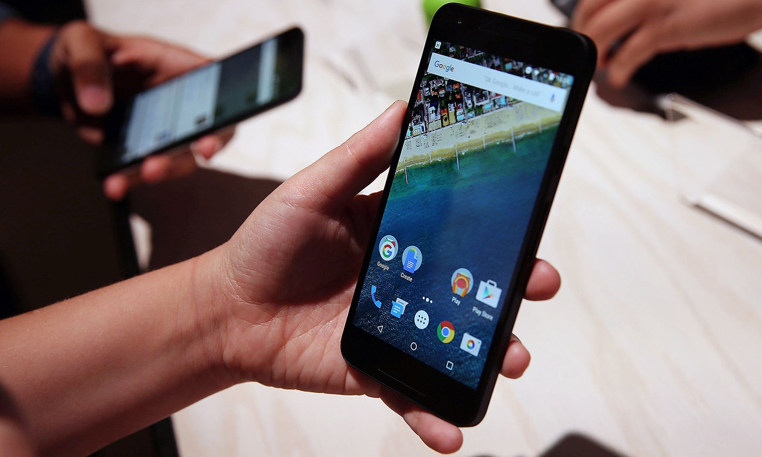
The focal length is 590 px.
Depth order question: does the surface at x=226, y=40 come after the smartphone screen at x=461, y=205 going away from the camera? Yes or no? yes
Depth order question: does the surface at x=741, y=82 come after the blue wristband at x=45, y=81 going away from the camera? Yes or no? no
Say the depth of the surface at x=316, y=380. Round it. Maybe 24 centimetres.
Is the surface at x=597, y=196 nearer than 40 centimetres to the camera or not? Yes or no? yes
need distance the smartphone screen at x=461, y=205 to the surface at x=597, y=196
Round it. The distance is about 11 centimetres.
